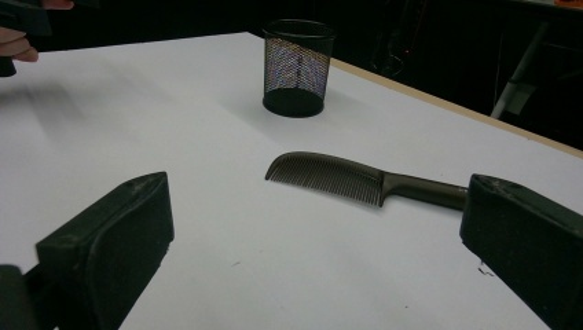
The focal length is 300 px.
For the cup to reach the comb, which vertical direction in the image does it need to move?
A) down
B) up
A

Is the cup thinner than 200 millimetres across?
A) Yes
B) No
A

